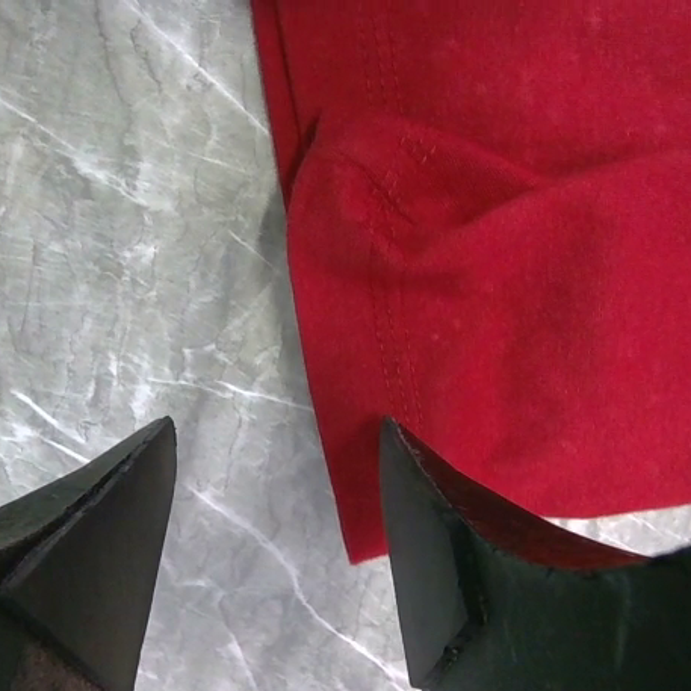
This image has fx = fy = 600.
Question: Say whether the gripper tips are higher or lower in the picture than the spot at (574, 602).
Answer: higher

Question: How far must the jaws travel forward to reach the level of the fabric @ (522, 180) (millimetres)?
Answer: approx. 43 millimetres

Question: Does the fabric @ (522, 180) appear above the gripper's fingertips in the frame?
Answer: yes

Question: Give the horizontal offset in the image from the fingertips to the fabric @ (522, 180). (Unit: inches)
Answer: 2.3 inches to the right

